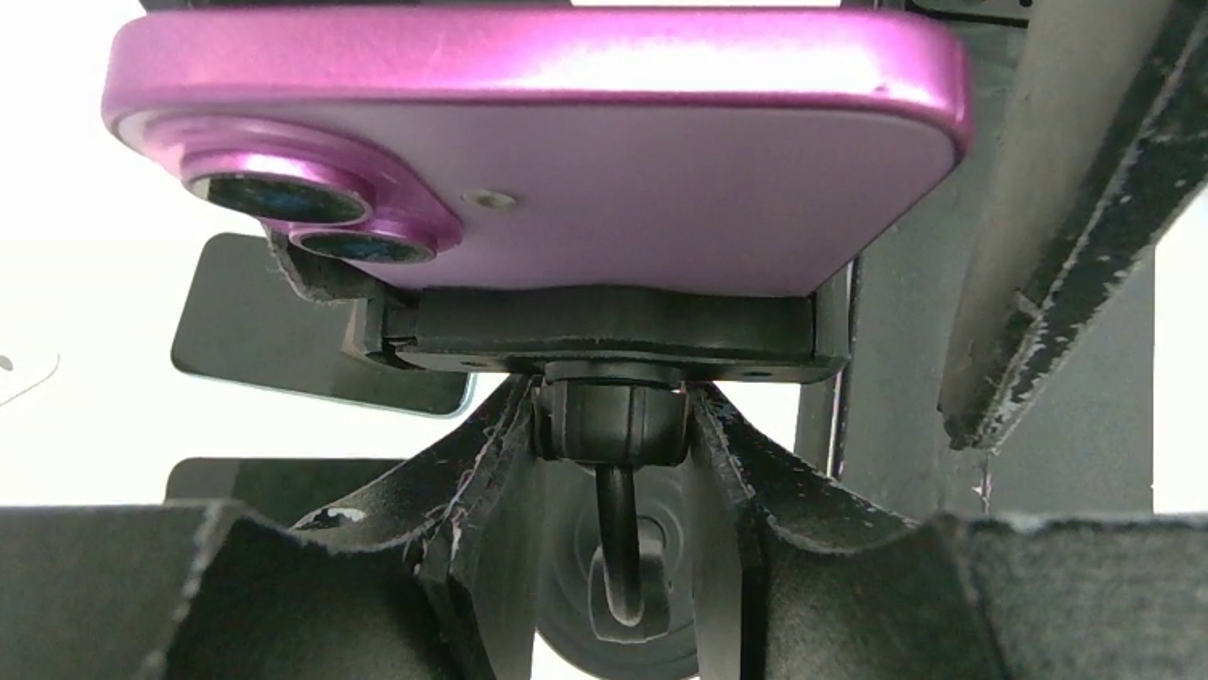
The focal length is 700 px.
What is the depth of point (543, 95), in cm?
5.0
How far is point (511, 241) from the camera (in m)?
0.080
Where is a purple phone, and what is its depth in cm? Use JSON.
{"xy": [484, 148], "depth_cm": 5.7}
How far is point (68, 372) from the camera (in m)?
0.331
